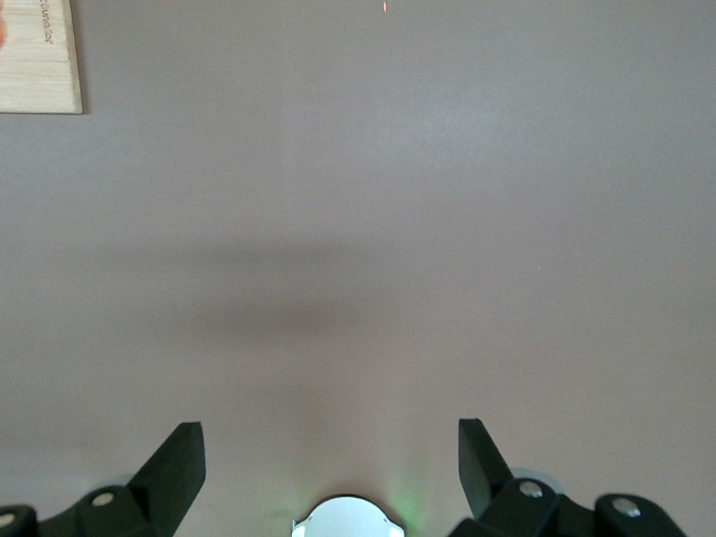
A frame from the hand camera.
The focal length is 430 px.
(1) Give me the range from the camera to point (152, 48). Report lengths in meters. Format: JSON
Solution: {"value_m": 0.578}
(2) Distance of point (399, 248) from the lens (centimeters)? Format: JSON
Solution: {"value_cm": 63.0}
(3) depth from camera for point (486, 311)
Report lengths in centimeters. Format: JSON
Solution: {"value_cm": 64.7}
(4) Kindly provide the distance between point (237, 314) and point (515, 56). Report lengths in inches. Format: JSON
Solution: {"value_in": 21.0}
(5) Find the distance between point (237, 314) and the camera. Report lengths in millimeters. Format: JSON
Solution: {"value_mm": 658}
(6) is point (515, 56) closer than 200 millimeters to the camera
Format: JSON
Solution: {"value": false}
